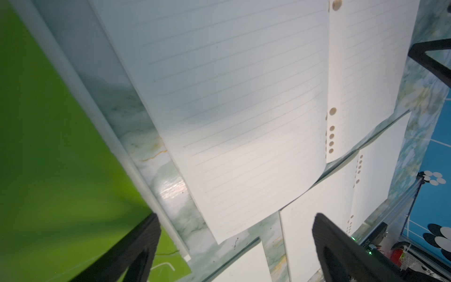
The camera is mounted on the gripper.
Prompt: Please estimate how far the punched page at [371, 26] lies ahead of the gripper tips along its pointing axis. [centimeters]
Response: 11.8 cm

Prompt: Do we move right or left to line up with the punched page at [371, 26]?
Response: right

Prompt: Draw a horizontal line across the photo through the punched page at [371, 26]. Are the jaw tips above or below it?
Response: below

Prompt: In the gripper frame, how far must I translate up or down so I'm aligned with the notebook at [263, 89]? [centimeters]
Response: 6.2 cm up

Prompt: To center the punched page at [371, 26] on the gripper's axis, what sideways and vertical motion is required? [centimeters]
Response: 13.6 cm right / 10.5 cm up

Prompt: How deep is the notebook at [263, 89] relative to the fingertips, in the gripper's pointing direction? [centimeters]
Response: 5.7 cm

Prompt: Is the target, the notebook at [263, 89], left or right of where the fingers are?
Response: right

